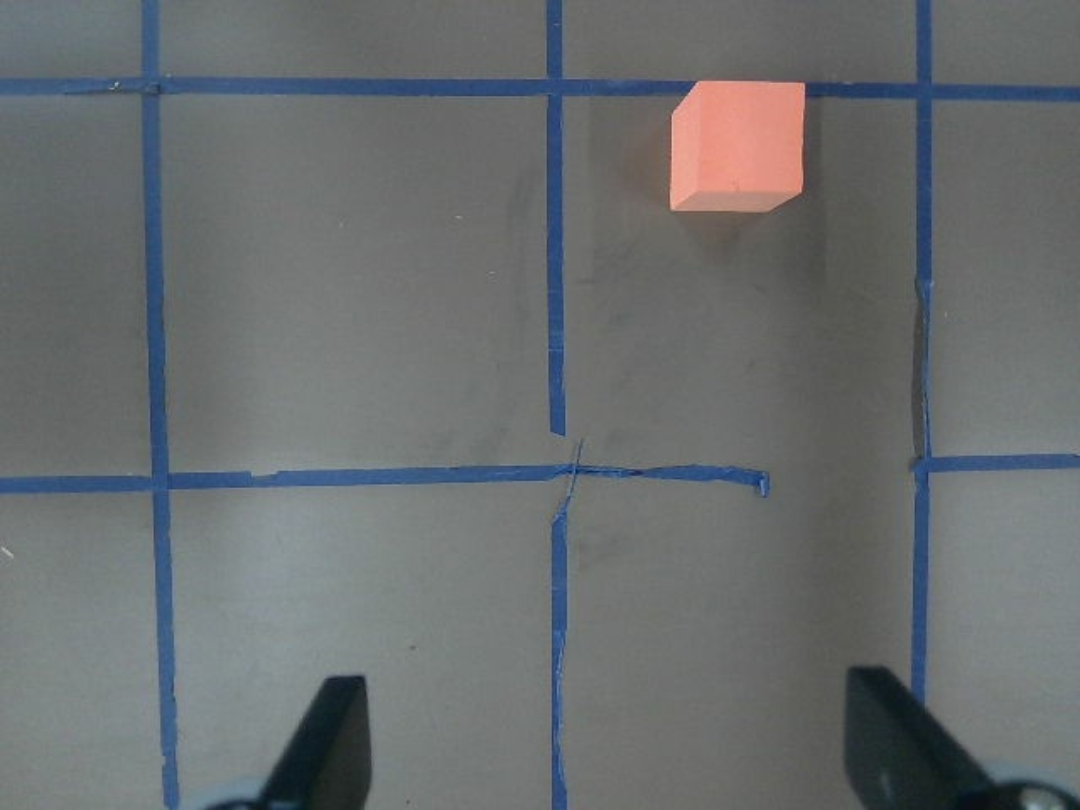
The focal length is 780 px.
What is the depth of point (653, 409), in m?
0.496
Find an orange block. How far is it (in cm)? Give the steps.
Pixel: (736, 130)
Endpoints: (671, 145), (803, 147)
Apparent size = sqrt((803 - 671)^2 + (147 - 145)^2) = 132 px
Real size: about 7.7 cm
Depth = focal length * real size / apparent size = 780 * 7.7 / 132 = 45.5 cm
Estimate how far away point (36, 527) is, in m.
0.475
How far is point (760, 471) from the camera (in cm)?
50.2
